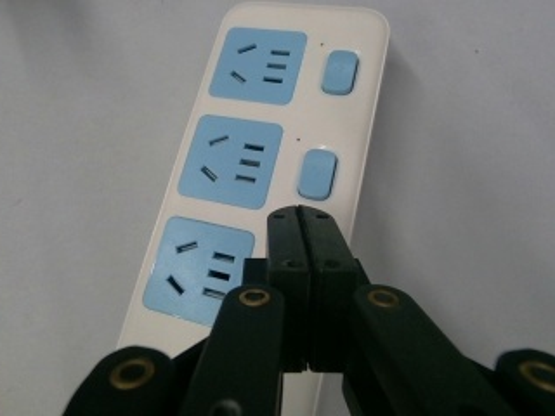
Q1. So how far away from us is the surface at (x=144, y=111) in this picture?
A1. 0.189 m

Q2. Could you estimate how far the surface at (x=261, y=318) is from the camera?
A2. 0.063 m

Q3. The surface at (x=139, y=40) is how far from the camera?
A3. 0.203 m

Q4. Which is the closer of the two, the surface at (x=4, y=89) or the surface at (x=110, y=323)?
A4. the surface at (x=110, y=323)

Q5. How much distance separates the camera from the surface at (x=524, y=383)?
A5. 0.052 m

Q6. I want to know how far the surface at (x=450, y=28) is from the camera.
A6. 0.178 m

